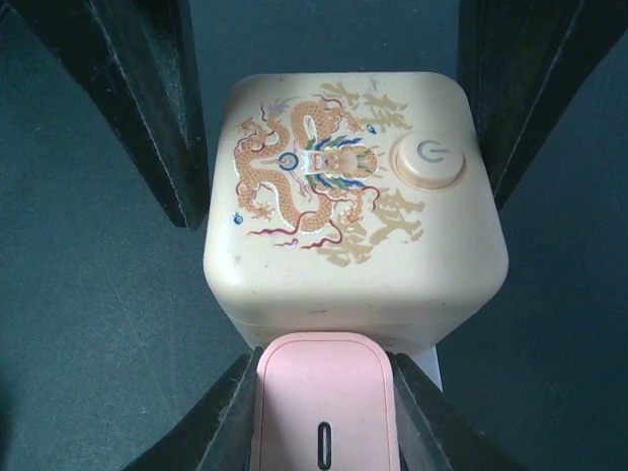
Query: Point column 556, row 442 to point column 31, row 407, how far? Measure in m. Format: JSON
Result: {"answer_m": 0.191}
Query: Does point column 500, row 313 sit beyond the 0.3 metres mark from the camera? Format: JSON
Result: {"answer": false}
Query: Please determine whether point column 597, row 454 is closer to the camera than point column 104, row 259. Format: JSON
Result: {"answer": true}
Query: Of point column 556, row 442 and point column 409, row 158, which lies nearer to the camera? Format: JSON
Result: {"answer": "point column 409, row 158"}
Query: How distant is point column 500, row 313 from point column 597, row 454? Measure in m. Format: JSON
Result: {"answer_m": 0.055}
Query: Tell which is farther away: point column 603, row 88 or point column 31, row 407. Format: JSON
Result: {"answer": "point column 603, row 88"}
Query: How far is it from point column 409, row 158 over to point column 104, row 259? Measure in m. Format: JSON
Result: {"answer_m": 0.151}
